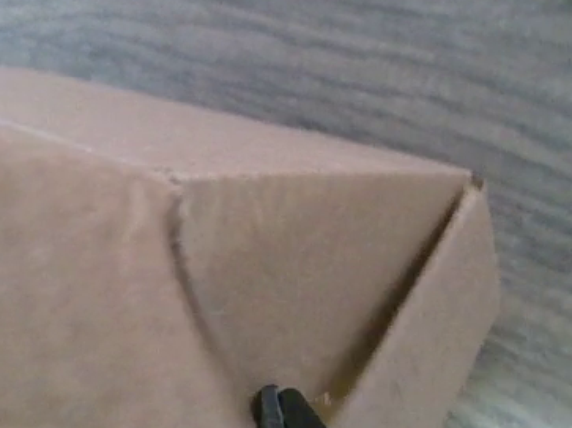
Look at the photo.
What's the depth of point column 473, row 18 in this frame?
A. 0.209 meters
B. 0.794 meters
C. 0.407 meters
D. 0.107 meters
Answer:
A
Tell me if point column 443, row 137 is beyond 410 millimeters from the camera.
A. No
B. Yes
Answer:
A
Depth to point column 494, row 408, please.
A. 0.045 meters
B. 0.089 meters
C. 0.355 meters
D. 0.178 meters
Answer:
D
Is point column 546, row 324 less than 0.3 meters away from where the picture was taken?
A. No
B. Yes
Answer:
B
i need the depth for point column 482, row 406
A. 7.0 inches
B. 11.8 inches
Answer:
A
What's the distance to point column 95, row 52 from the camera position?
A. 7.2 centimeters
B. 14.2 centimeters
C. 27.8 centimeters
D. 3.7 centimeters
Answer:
C
